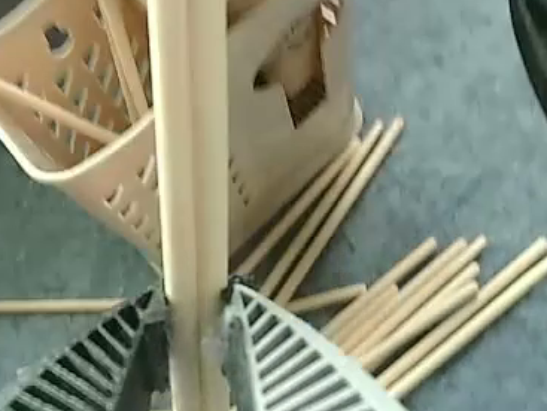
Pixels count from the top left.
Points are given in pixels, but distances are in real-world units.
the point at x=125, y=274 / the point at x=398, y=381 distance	15.5 centimeters
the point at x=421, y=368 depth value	33.0 centimeters
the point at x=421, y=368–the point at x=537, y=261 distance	7.7 centimeters
